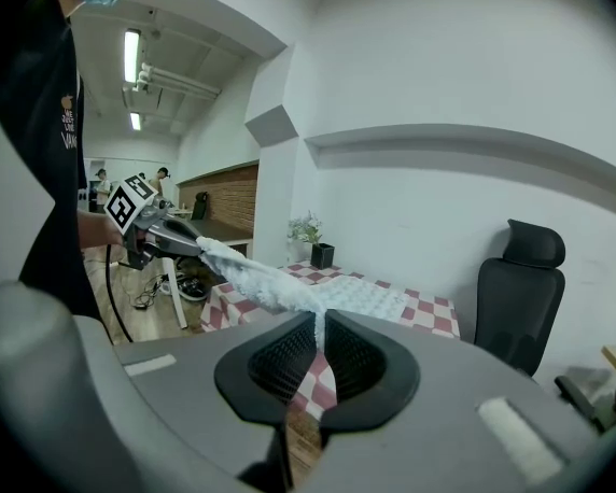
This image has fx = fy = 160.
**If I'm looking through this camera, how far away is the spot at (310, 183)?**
38.6 inches

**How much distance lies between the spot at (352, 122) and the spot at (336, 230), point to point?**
23.8 inches

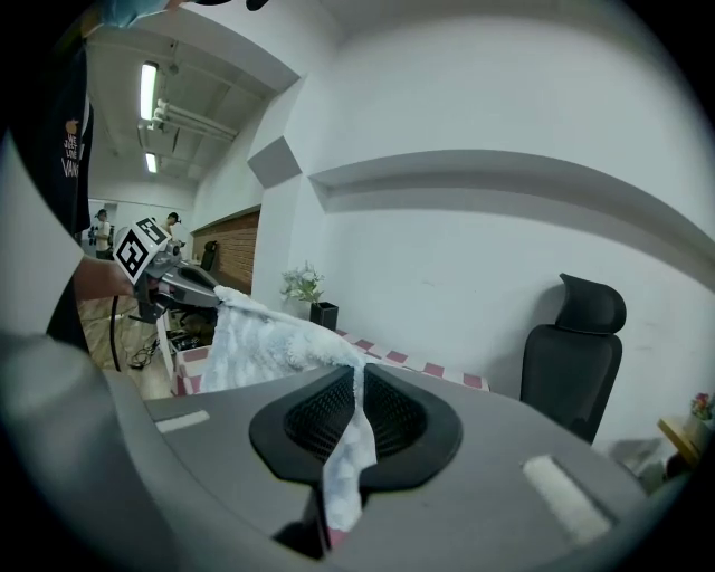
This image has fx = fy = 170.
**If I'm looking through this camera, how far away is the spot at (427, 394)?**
2.6 inches

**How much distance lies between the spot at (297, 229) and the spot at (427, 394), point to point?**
33.0 inches

